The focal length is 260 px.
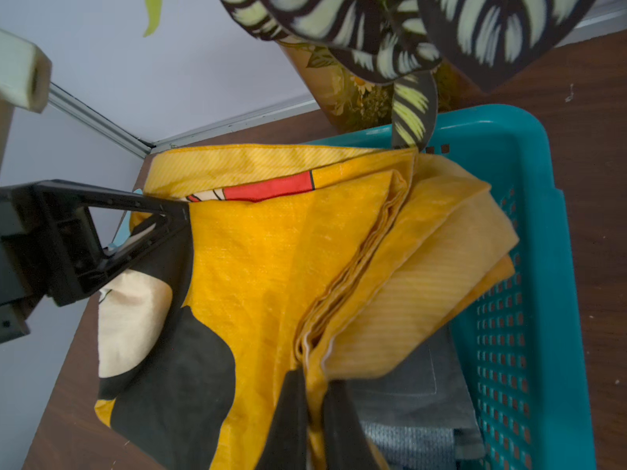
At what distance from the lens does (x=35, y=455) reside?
1.460ft

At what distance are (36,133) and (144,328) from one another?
0.561 meters

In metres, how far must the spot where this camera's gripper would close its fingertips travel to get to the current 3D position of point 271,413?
0.100

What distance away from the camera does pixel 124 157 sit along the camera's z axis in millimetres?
609

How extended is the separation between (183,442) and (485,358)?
0.742 feet

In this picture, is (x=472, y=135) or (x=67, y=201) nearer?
(x=67, y=201)

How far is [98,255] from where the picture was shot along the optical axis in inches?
6.31

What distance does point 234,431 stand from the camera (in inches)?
6.94

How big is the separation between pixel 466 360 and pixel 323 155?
19.4 cm

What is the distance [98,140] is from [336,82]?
615 millimetres

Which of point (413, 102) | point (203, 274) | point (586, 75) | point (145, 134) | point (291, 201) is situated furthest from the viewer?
point (145, 134)

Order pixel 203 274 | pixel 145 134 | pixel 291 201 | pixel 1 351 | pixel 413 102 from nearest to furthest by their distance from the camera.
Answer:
1. pixel 413 102
2. pixel 291 201
3. pixel 203 274
4. pixel 1 351
5. pixel 145 134

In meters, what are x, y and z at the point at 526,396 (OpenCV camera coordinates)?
(0.109, 0.078, 0.144)

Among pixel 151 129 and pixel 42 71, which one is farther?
pixel 151 129

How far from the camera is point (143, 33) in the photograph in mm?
377

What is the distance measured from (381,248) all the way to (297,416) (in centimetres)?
6.3

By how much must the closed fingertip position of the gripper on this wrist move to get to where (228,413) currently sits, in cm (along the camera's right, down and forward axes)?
(-5.4, 6.7, 8.7)

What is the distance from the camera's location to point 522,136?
170 millimetres

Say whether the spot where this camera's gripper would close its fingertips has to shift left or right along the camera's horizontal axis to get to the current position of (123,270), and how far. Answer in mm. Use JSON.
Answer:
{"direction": "left", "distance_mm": 122}

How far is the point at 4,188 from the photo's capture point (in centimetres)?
11.7

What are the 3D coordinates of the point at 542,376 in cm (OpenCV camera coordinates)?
(10.8, 6.3, 13.4)

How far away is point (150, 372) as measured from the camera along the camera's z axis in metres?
0.200

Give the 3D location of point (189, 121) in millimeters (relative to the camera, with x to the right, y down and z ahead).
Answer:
(-267, -226, 545)

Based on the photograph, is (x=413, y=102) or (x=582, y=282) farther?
(x=582, y=282)

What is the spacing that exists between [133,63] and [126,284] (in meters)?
0.427

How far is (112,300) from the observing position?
19.0 centimetres

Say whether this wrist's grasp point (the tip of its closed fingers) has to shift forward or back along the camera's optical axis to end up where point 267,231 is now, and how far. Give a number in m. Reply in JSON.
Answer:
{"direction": "forward", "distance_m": 0.096}
